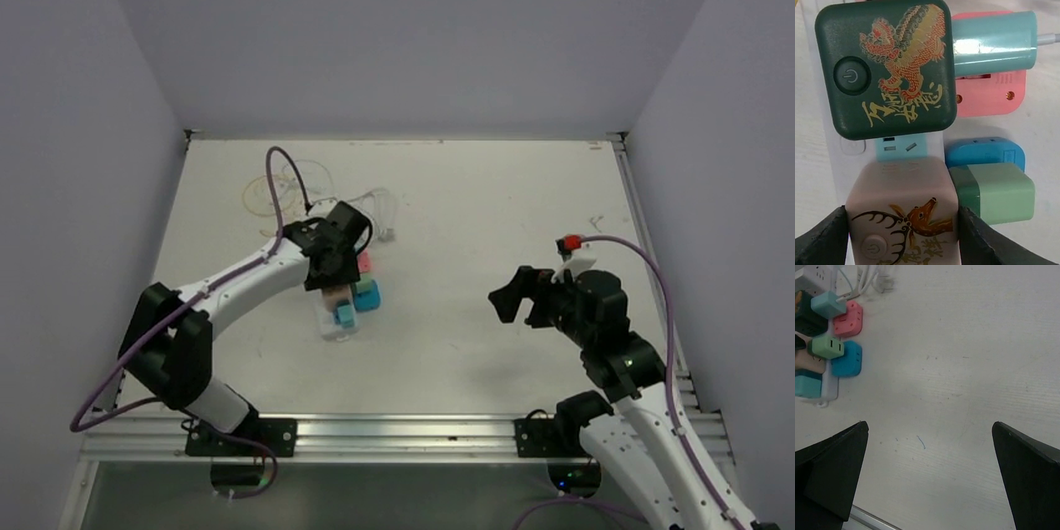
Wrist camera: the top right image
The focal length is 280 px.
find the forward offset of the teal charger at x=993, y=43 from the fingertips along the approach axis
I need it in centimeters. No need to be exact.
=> ~7 centimeters
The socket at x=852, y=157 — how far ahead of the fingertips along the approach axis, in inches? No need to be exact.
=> ~3 inches
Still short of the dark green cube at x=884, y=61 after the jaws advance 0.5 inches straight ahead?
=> yes
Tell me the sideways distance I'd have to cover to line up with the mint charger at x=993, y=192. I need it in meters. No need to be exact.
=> right 0.05 meters
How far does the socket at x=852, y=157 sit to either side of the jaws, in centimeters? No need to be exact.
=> left 5 centimeters
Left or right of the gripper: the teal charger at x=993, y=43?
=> right
